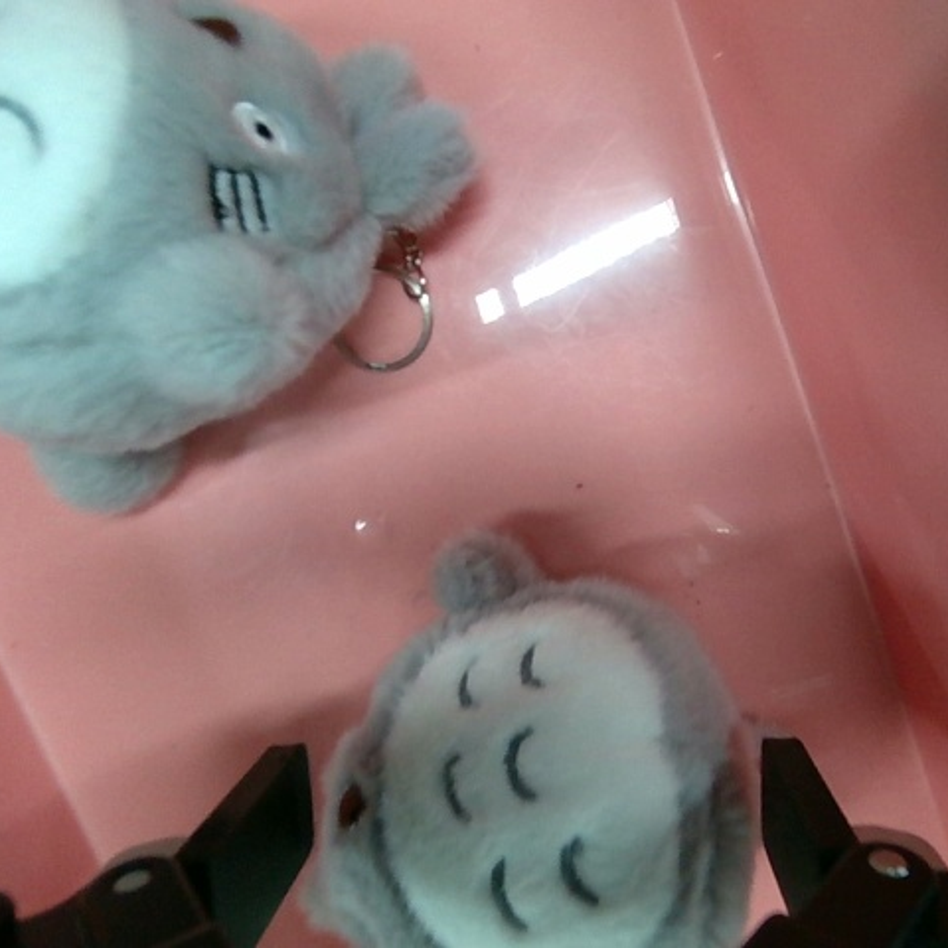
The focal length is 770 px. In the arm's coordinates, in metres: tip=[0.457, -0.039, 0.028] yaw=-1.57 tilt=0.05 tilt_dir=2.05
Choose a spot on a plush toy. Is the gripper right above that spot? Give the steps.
Plush toy: at (540, 785)
Going straight down, the gripper lands at: (536, 755)
Gap right in the picture ≈ 0.003 m
Gap up in the picture ≈ 0.009 m (measured parallel to the ground, though from here the point appears below the landing spot)
Picture right, in the arm's axes = (cos(yaw), sin(yaw)) = (cos(-1.57), sin(-1.57)) = (0.001, -1.000)
Picture up, in the arm's axes = (-sin(yaw), cos(yaw)) = (1.000, 0.001)
Move = gap right * picture right + gap up * picture up = 0.003 * (0.001, -1.000) + 0.009 * (1.000, 0.001) = (0.009, -0.003) m
Target = tip + move = (0.457, -0.039) + (0.009, -0.003) = (0.466, -0.042) m
Length of the move = sqrt(0.009^2 + (-0.003)^2) = 0.009 m
Lined up (within 0.02 m)? 0.009 < 0.02, so yes
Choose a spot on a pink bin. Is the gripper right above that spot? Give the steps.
Pink bin: at (765, 364)
Going straight down, the gripper lands at: (536, 755)
Gap right in the picture ≈ 0.053 m
Gap up in the picture ≈ 0.082 m
Picture right, in the arm's axes = (cos(yaw), sin(yaw)) = (cos(-1.57), sin(-1.57)) = (0.001, -1.000)
Picture up, in the arm's axes = (-sin(yaw), cos(yaw)) = (1.000, 0.001)
Move = gap right * picture right + gap up * picture up = 0.053 * (0.001, -1.000) + 0.082 * (1.000, 0.001) = (0.082, -0.053) m
Target = tip + move = (0.457, -0.039) + (0.082, -0.053) = (0.539, -0.092) m
Length of the move = sqrt(0.082^2 + (-0.053)^2) = 0.098 m
Lined up (within 0.02 m)? 0.098 >= 0.02, so no
